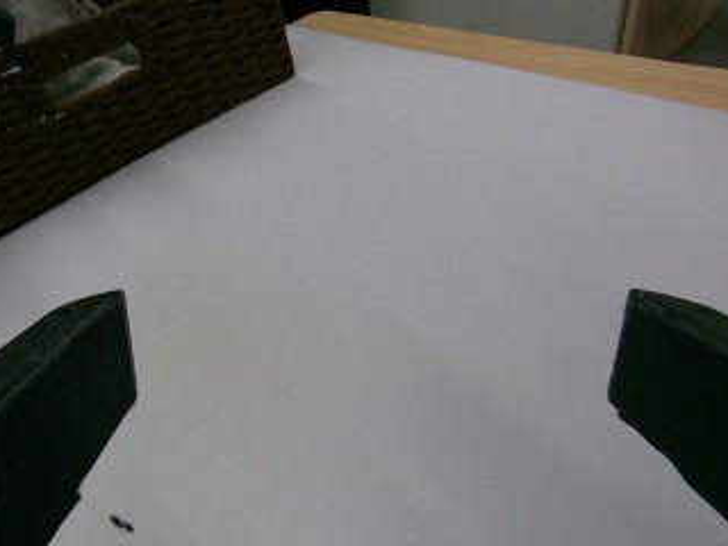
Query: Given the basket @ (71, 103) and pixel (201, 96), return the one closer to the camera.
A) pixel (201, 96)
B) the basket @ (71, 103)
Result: B
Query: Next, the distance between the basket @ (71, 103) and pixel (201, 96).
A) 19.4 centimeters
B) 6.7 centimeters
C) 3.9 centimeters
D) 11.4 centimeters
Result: D
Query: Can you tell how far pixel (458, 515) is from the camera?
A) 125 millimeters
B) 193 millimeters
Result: B
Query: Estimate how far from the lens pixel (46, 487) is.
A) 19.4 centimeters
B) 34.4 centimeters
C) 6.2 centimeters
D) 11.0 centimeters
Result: C
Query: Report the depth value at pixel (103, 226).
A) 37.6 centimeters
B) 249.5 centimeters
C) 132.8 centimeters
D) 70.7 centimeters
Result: A
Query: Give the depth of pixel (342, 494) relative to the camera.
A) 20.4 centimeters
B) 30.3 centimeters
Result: A
